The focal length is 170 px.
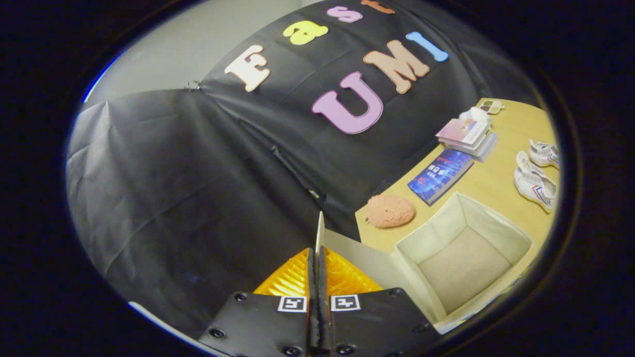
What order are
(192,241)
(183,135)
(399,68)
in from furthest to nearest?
(399,68)
(183,135)
(192,241)

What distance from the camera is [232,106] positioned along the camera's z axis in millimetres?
834

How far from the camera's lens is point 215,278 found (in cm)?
36.2

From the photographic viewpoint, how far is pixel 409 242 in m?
0.32

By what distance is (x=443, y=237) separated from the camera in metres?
0.32

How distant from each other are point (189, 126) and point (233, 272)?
73.4cm

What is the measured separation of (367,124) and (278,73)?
0.59 m

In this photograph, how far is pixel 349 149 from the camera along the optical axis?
88.0 cm

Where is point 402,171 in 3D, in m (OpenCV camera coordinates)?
(0.487, -0.049, 0.886)

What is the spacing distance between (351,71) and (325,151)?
0.53 meters

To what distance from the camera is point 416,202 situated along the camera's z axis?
0.58 meters

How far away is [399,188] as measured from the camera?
29.10 inches

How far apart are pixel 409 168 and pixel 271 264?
35.01 inches

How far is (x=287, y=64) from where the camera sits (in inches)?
27.99

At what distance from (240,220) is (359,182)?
26.48 inches

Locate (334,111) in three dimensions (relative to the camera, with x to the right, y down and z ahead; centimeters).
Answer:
(8.8, -39.5, 80.6)

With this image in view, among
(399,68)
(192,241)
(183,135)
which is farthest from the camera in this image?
(399,68)

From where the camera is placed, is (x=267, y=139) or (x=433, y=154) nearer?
(x=433, y=154)

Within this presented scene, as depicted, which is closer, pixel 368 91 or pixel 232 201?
pixel 232 201

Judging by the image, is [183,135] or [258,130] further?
[258,130]

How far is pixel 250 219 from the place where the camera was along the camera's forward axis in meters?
0.58

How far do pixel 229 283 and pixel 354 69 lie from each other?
117.8 cm

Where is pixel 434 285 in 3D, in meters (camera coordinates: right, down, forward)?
(0.295, 0.304, 0.258)
